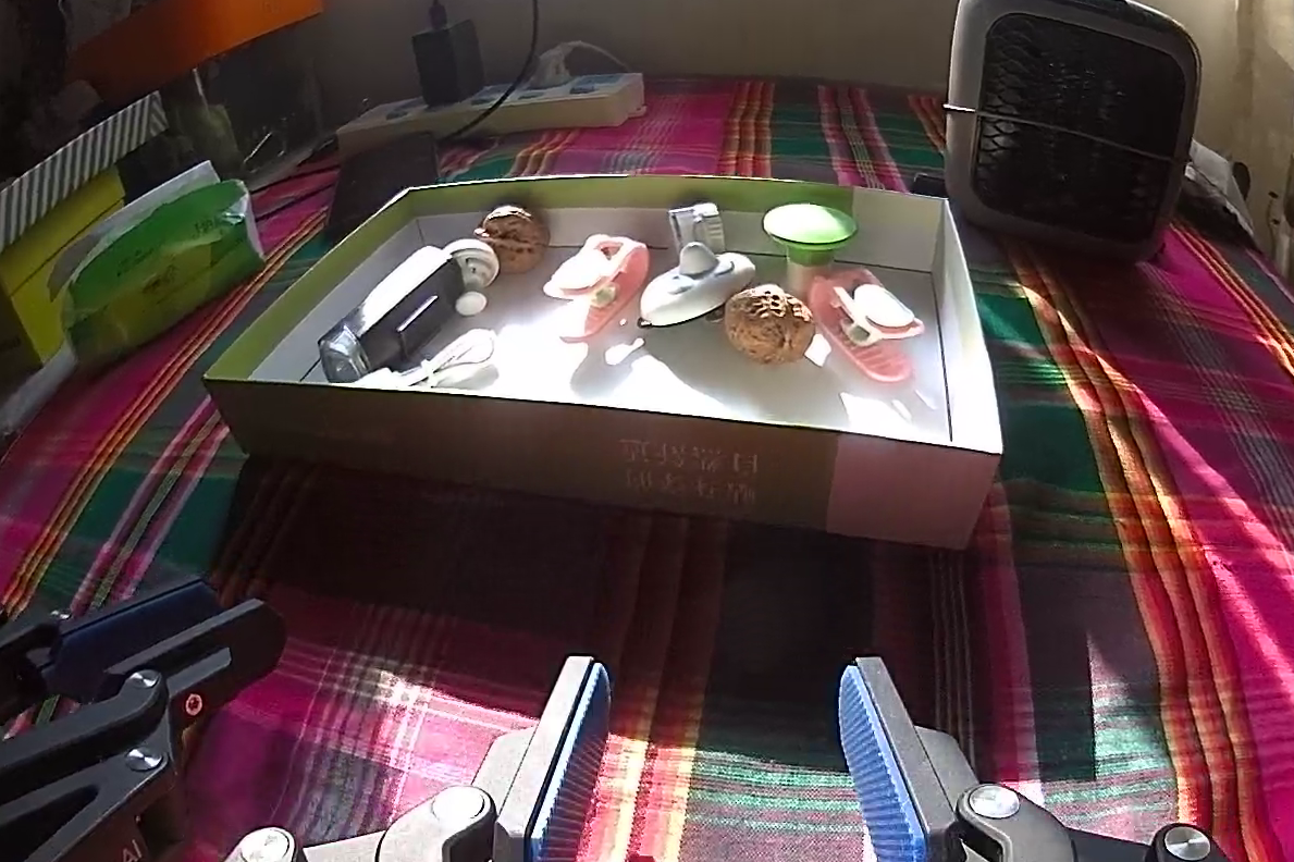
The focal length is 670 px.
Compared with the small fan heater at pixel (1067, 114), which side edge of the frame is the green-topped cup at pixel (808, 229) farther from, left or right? Right.
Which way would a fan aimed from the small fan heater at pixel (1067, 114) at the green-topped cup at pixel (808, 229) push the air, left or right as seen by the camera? Left.
